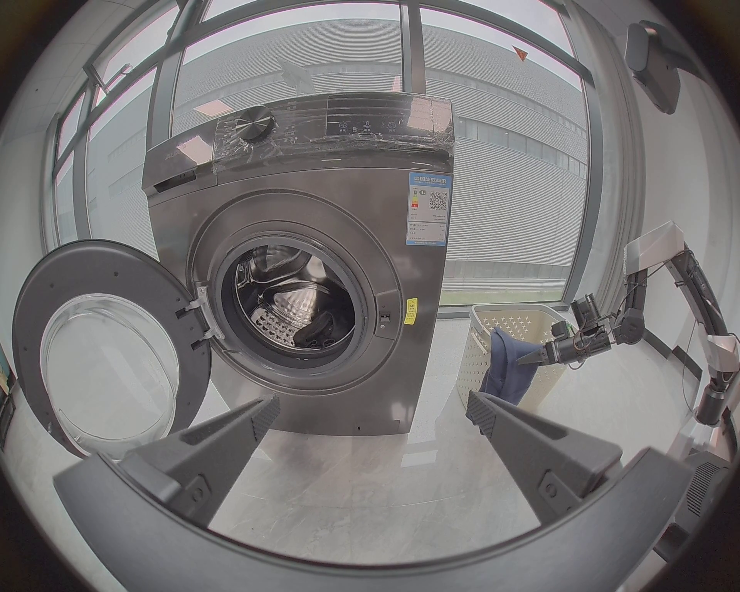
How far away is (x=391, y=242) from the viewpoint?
0.997 ft

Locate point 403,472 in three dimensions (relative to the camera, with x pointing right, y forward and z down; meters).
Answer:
(0.096, 0.454, 0.511)

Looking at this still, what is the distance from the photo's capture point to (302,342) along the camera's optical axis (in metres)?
0.533

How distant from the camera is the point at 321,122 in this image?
22.0 centimetres

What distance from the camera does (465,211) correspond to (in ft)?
3.329

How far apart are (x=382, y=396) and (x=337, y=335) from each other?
0.626 ft

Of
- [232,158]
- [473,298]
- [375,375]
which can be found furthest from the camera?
[473,298]

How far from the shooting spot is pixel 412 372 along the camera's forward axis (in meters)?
0.427

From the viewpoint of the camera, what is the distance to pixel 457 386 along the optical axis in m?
0.715

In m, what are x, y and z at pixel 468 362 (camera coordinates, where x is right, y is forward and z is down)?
(0.341, 0.629, 0.234)

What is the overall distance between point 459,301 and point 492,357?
87.8cm

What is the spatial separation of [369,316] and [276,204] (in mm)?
248

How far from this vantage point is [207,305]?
0.355m

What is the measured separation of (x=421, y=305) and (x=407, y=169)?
224 mm

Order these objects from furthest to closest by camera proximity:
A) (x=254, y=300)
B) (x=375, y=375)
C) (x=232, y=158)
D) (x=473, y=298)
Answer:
(x=473, y=298) → (x=254, y=300) → (x=375, y=375) → (x=232, y=158)

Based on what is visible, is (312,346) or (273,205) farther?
(312,346)

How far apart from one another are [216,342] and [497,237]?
142.1 cm

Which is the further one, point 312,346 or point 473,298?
point 473,298

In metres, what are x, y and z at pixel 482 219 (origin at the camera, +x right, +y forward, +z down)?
(0.659, 1.035, -0.443)

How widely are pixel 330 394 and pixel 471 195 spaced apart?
3.825ft

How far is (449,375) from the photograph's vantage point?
2.609 feet

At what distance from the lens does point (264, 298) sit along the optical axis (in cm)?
67.6

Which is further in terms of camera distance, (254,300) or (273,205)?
(254,300)
